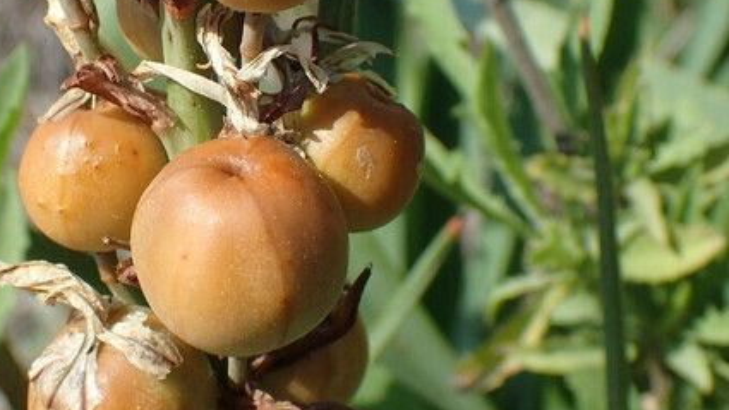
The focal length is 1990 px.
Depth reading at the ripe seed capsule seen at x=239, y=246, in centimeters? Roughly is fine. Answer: I'd estimate 10 centimetres.
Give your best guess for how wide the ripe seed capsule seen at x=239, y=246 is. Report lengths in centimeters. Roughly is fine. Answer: Around 1 centimetre across.
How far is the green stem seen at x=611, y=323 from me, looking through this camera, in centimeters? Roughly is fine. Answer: 13 centimetres or so.
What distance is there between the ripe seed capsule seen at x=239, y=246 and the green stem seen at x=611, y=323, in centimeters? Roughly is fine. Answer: It comes to 4 centimetres.
